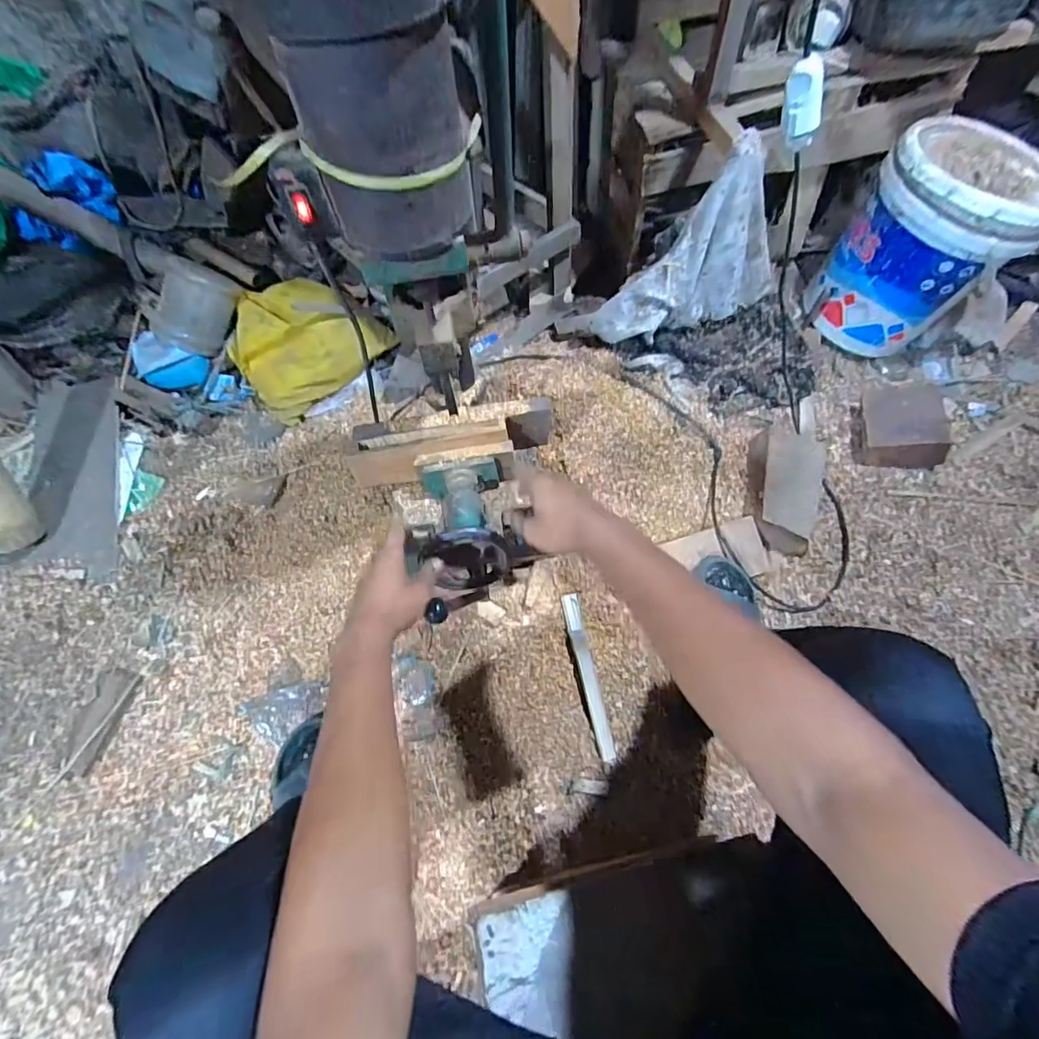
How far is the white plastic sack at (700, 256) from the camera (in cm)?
94.7
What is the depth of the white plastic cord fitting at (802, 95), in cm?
61.0
